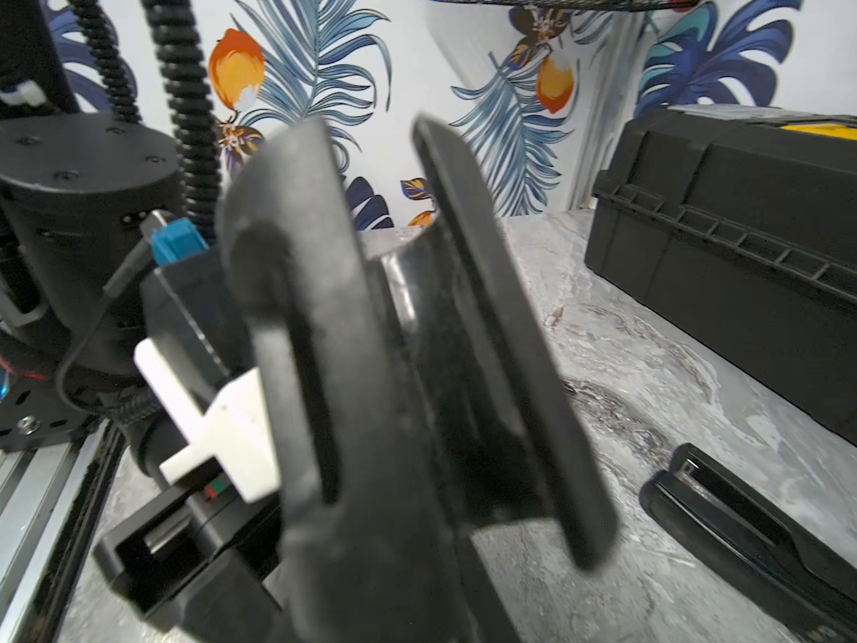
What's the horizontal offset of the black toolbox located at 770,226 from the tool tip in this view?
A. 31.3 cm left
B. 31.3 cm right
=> B
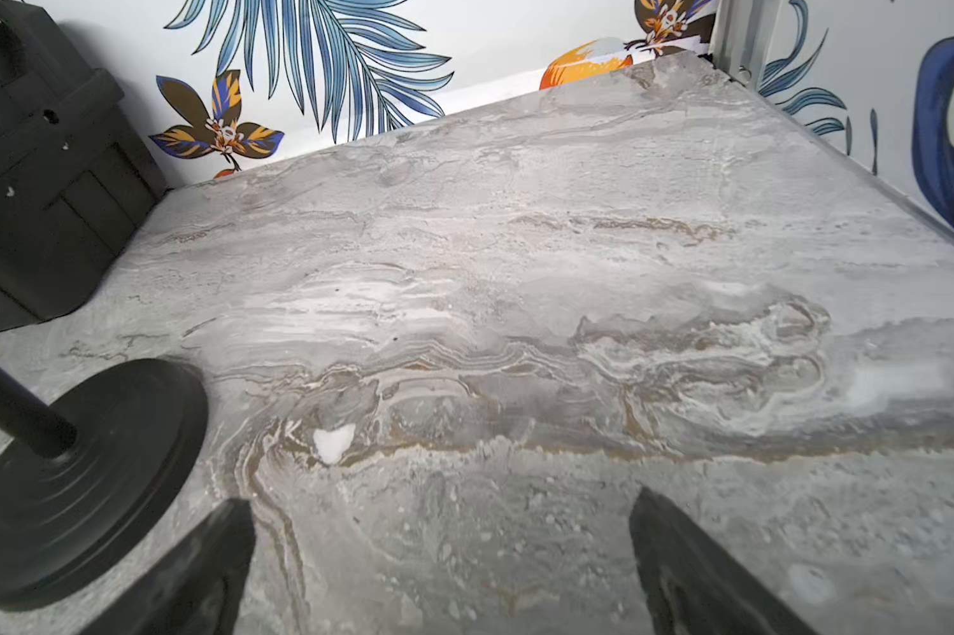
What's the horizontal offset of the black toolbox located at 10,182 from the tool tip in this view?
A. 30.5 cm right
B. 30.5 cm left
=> B
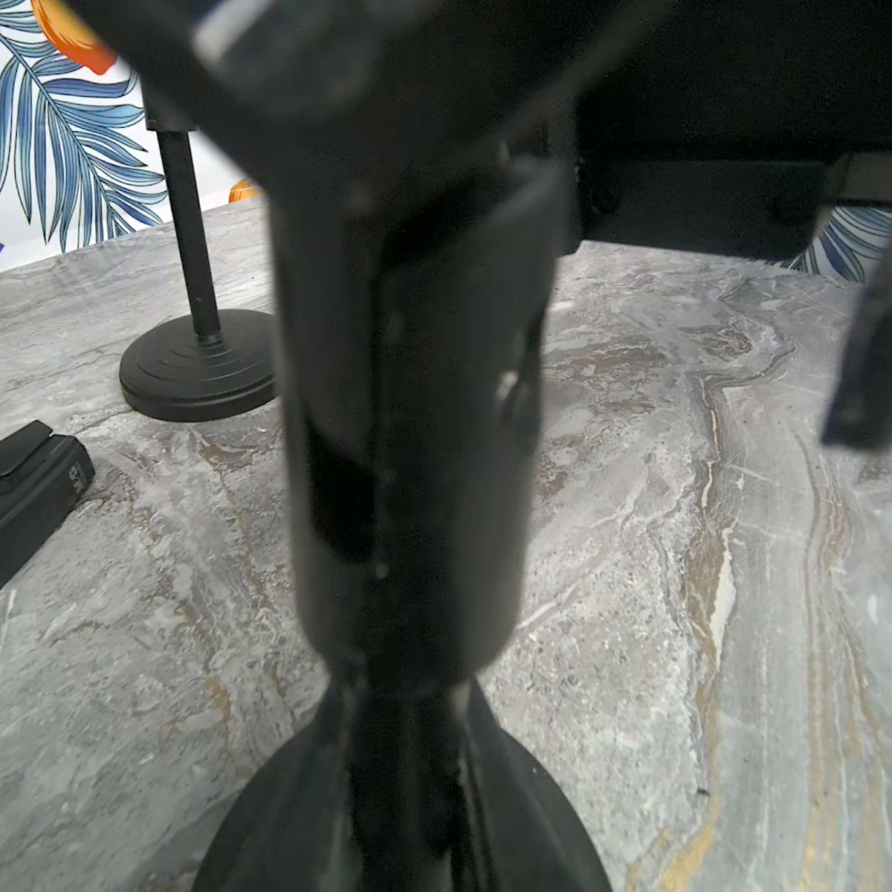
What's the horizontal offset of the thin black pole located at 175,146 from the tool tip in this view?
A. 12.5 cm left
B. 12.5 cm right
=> A
